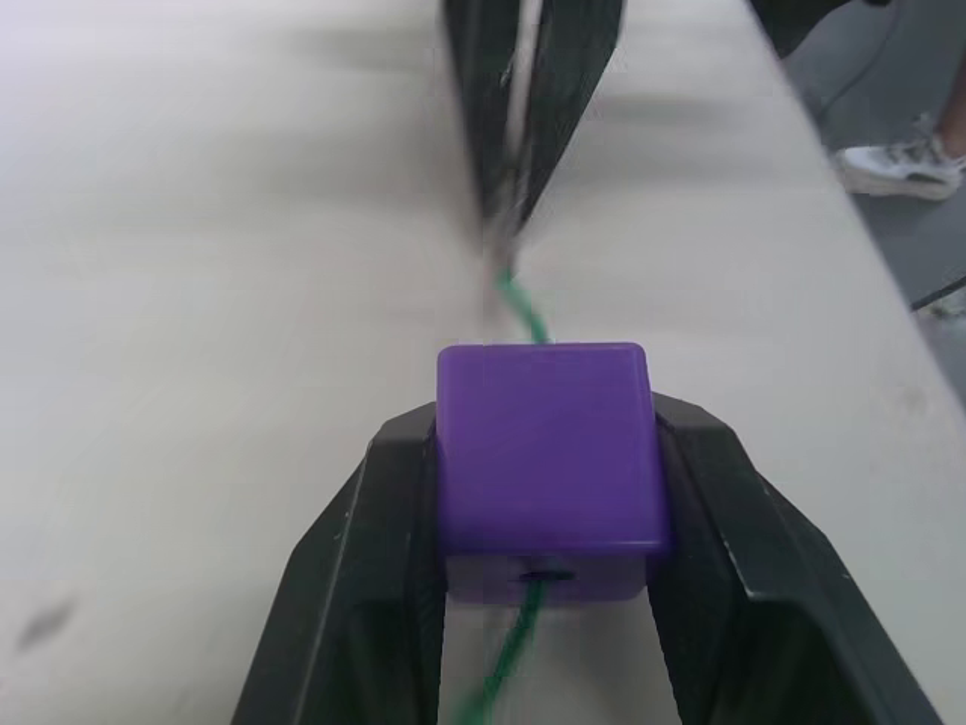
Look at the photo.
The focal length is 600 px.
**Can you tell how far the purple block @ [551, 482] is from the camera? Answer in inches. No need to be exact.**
3 inches

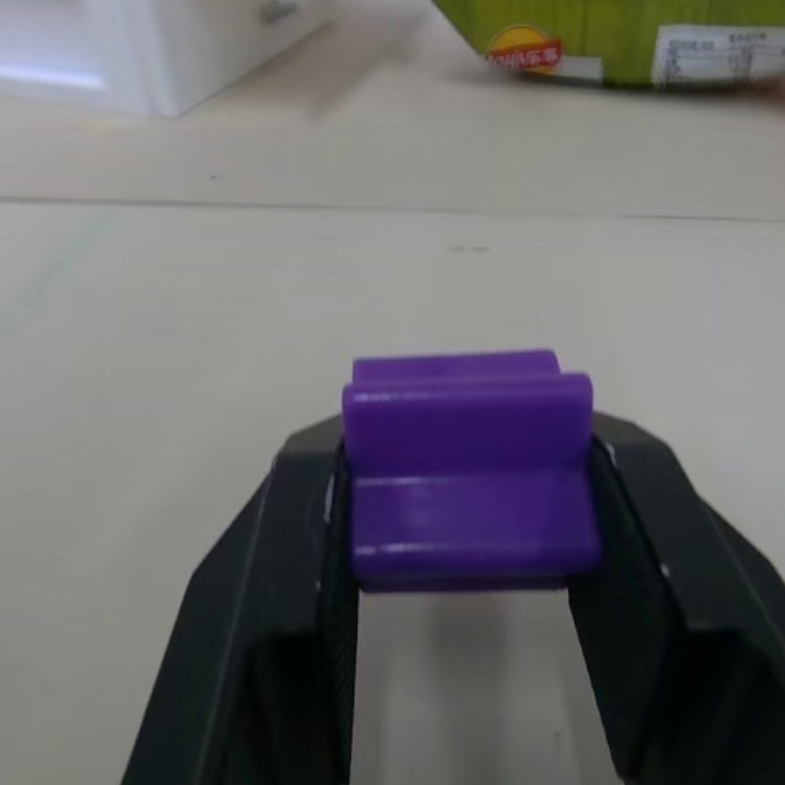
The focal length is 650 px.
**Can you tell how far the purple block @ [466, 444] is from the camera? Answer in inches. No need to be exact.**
3 inches

